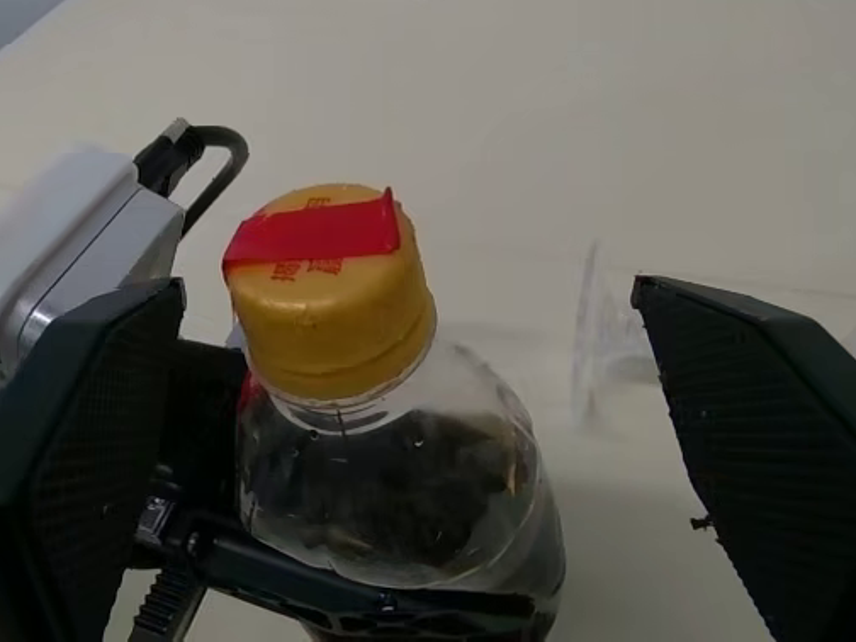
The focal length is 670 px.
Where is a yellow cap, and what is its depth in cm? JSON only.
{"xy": [333, 326], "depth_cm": 8.6}
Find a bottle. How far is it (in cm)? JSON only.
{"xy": [389, 462], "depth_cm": 10.6}
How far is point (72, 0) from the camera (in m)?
0.789
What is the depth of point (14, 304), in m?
0.115
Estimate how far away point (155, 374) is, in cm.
8.6
